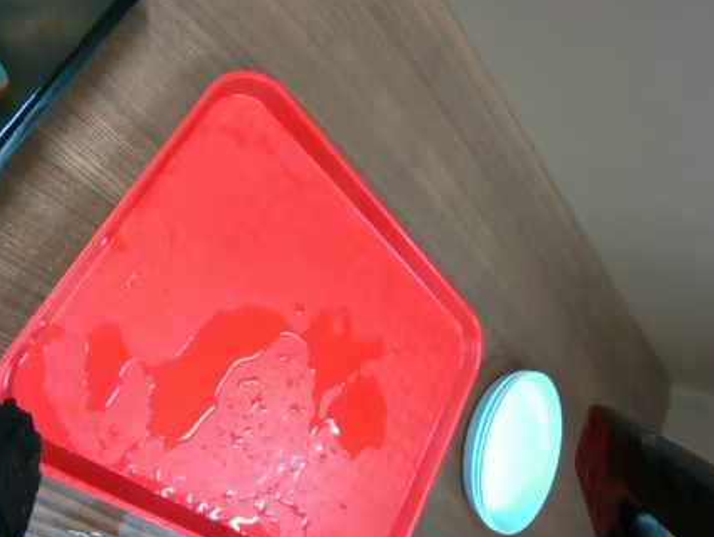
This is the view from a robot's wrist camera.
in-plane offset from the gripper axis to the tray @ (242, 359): Left by 0.049 m / down by 0.185 m.
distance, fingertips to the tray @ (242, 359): 0.321 m.
